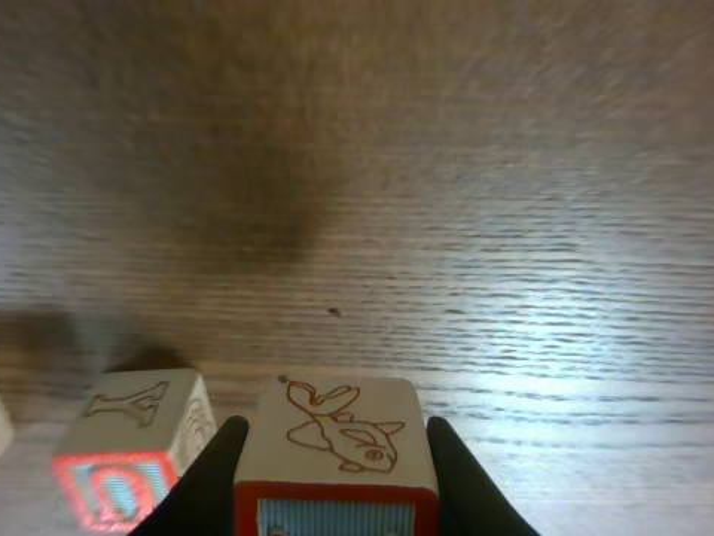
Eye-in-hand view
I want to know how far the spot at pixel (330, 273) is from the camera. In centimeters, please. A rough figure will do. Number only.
12
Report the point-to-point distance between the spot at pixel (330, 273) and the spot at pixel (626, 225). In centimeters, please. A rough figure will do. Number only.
7
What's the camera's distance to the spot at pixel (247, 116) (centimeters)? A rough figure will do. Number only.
10
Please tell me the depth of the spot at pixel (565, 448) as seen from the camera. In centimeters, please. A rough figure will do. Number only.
16
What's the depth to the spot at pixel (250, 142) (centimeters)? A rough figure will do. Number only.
11
